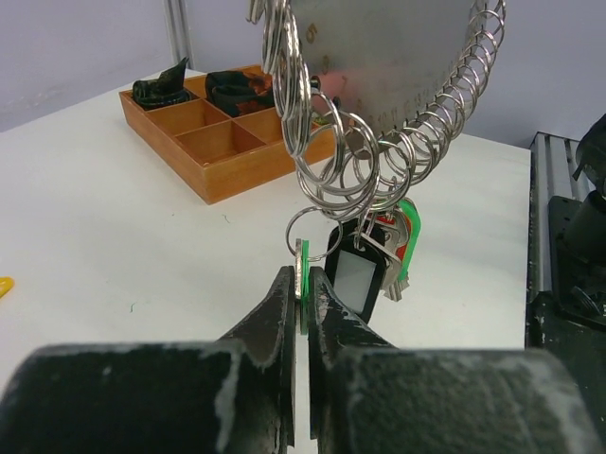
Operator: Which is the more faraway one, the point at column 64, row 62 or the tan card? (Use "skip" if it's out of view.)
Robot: skip
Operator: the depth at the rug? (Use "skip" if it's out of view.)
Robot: skip
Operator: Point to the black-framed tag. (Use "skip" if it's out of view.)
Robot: column 356, row 274
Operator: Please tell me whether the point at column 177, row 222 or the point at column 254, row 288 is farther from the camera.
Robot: Between the point at column 177, row 222 and the point at column 254, row 288, the greater distance from the camera belongs to the point at column 177, row 222.
